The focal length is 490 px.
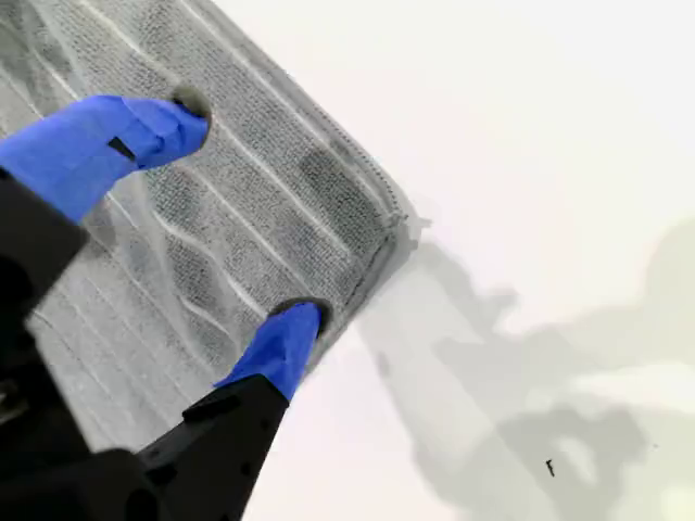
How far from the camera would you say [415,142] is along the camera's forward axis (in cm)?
15.7

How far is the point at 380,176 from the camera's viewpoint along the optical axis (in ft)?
0.534

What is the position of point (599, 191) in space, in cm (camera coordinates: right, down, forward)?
(7.0, -1.9, 13.8)

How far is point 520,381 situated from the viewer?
16.3 cm

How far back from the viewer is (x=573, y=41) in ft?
0.434

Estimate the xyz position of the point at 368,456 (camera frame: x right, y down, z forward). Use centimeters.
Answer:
(0.7, 7.9, 19.8)

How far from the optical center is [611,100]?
0.132 metres

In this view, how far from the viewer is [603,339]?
14.8 cm

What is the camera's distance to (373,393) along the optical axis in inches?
7.46

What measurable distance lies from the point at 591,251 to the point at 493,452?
3.11 inches

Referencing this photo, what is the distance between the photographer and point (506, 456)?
172mm

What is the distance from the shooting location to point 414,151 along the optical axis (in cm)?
15.8

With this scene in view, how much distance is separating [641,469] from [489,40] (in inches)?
5.51

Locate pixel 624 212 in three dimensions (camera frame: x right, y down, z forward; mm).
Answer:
(76, -13, 137)

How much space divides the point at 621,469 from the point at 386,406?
8.0 centimetres

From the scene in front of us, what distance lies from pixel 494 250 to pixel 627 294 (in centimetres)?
3.9

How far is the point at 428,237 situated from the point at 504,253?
0.082 feet

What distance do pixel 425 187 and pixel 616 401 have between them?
0.089 meters
